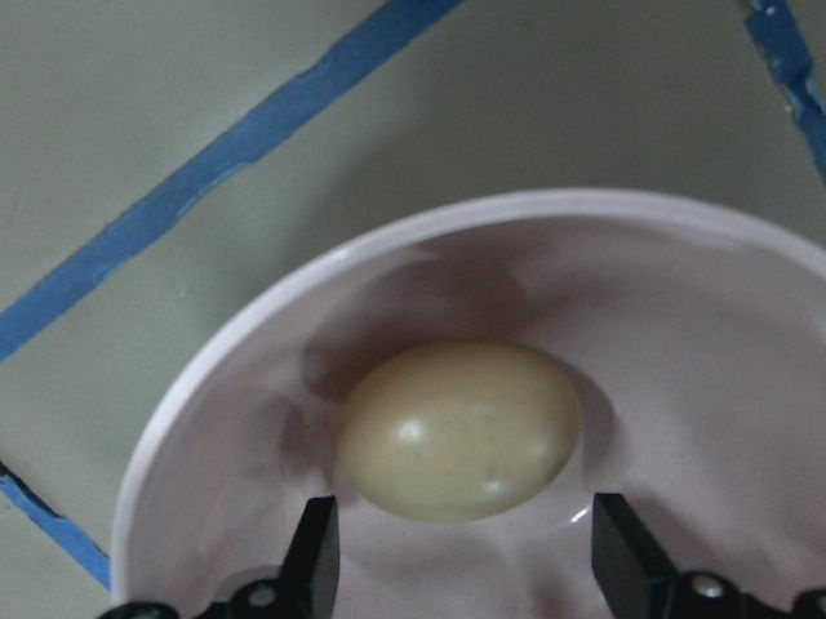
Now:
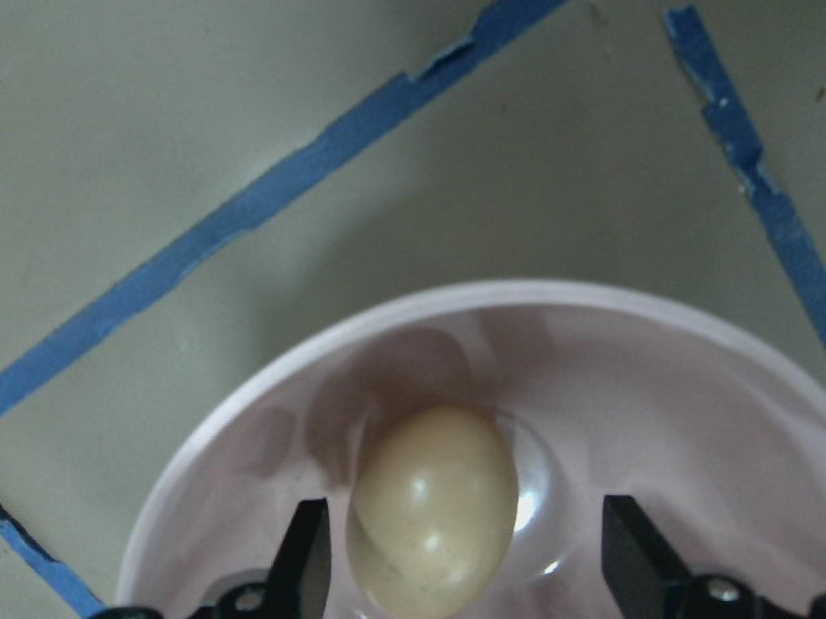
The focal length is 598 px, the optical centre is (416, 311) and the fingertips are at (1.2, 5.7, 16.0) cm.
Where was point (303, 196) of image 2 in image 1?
[307, 125]
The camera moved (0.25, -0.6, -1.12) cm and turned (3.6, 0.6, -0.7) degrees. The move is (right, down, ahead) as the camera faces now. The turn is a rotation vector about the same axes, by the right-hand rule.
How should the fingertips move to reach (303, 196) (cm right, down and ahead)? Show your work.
Same point in image 1: (307, 125)
Lens distortion: small
Corrected for the turn = (307, 125) rotated by (-3.6, -0.6, 0.7) degrees = (304, 164)
Shift in y = 164 - 196 = -32 px
Pixels from centre = 164 - 311 = -147 px
Depth = (focal length * move down - pixels from centre * move ahead) / shift = (598 * (-0.6) - (-147) * (-1.12)) / (-32) = (-358.8 - 164.64) / (-32) = -523.44 / (-32) = 16.4 cm
Right of the camera = (x - centre x) * depth / focal length = (303 - 416) * 16.4 / 598 = -3.1 cm
Down from the camera = (y - centre y) * depth / focal length = (196 - 311) * 16.4 / 598 = -3.2 cm
From the fingertips = (right, down, depth) - fingertips = (-3.1, -3.2, 16.4) - (1.2, 5.7, 16.0) = (-4.3, -8.9, 0.4) cm
Is that point where the fingertips would close? no
